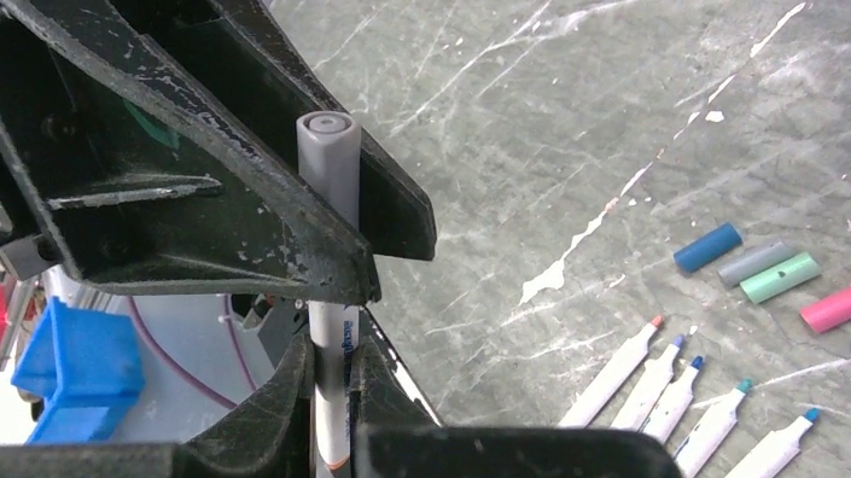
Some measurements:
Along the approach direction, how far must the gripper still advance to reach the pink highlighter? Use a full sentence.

The remaining forward travel before the fingers are even with the pink highlighter is 6 centimeters.

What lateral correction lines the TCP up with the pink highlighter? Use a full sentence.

The off-center distance of the pink highlighter from the gripper centerline is 22 centimeters to the right.

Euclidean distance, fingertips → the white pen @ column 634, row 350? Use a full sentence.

Measured at the fingertips, my distance to the white pen @ column 634, row 350 is 21 centimeters.

